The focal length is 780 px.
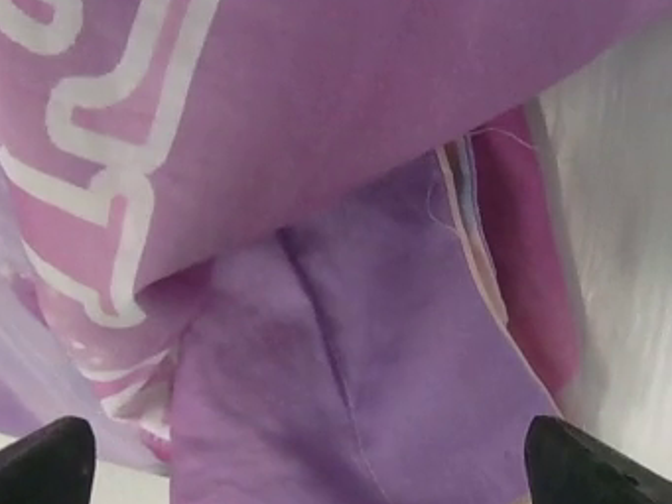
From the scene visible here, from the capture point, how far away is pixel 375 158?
148 mm

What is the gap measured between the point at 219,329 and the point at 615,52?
4.27 inches

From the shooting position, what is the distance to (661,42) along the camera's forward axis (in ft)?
0.52

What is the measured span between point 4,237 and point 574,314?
176 millimetres

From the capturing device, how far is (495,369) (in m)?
0.18

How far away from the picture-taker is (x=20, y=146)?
0.477 feet

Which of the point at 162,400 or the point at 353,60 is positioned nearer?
the point at 353,60

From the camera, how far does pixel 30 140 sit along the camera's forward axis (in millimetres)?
144

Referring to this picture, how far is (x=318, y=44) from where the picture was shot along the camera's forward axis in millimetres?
140

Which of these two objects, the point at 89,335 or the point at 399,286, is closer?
the point at 89,335

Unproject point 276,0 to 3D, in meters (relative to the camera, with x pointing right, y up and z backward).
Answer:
(-0.010, 0.044, -0.139)

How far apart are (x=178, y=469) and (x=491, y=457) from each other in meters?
0.08

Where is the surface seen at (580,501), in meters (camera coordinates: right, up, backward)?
(0.038, -0.039, -0.118)

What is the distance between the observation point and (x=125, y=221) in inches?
5.56

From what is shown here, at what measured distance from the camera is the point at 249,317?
190 mm

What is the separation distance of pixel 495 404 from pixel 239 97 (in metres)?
0.09

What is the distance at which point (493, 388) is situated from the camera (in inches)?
7.12

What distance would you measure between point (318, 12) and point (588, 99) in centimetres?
6.3

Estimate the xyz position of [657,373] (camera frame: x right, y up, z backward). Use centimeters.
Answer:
(7.5, -2.8, -17.9)

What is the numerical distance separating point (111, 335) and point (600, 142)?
0.364 ft

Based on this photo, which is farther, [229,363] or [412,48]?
[229,363]
